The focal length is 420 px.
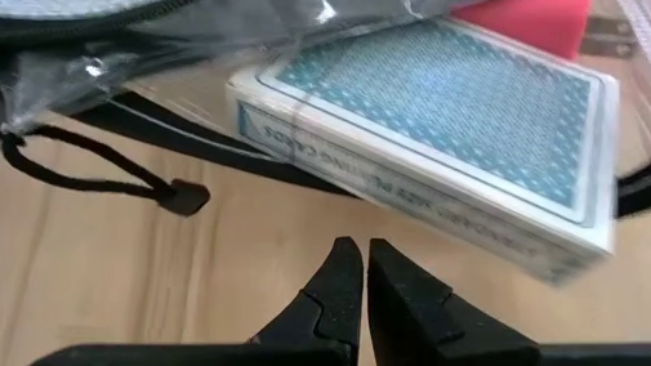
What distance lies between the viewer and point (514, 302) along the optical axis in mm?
151

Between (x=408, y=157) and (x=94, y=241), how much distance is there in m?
0.214

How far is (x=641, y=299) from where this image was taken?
0.136 meters

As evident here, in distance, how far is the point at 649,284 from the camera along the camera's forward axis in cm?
13.6

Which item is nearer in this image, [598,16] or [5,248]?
[598,16]

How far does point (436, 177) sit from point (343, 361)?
0.075m

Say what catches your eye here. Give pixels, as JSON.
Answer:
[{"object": "black zip-pull cord", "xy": [101, 169]}, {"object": "blue-patterned card deck", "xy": [437, 138]}]

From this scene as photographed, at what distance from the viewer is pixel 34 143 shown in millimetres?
297

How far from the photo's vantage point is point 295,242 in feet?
0.639

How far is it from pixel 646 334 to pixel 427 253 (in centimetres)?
7.6

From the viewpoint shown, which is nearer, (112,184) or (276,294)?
(276,294)

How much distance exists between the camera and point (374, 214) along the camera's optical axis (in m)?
0.183

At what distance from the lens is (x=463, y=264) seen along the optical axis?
0.162 metres

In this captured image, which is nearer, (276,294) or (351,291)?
(351,291)

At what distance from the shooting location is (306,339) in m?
0.058

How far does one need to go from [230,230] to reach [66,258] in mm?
116

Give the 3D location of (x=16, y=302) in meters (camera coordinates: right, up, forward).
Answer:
(-0.190, -0.073, 0.256)

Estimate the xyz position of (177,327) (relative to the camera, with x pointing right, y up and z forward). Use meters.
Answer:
(-0.073, -0.071, 0.205)
